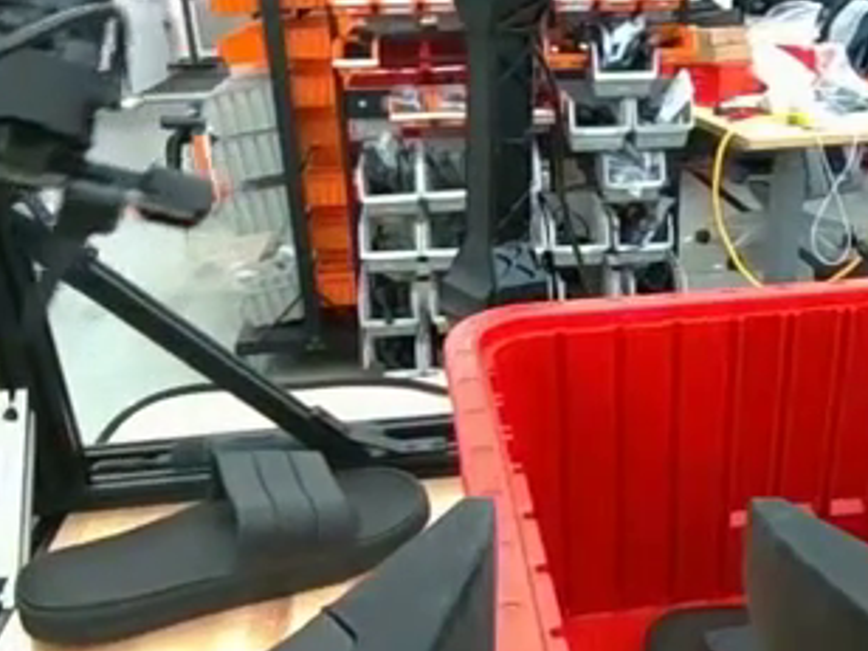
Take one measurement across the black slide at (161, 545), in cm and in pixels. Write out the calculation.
Actual size ≈ 26.1 cm
Edge pixels: (17, 583), (415, 479)
Size in pixels = √((415 − 17)² + (583 − 479)²) = 411 px
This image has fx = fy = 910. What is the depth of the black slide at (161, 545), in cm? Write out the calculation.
Distance from the camera = focal length × actual size ÷ size in pixels = 910 × 26.1 ÷ 411 = 57.8 cm
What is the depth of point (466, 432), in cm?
36.8
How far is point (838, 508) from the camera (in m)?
0.562
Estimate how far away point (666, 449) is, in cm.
53.4
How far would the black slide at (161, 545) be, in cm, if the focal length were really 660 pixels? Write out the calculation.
Distance from the camera = focal length × actual size ÷ size in pixels = 660 × 26.1 ÷ 411 = 41.9 cm
